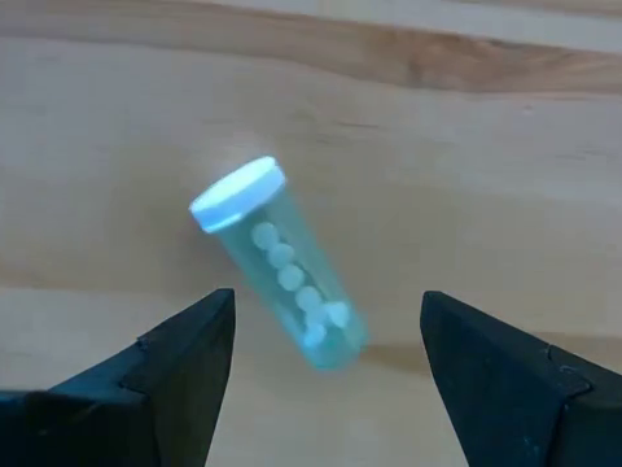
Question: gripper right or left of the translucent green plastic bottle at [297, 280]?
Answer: right

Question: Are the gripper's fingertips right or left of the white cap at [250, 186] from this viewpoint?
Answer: right

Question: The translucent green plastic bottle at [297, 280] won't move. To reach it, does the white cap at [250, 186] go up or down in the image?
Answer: down

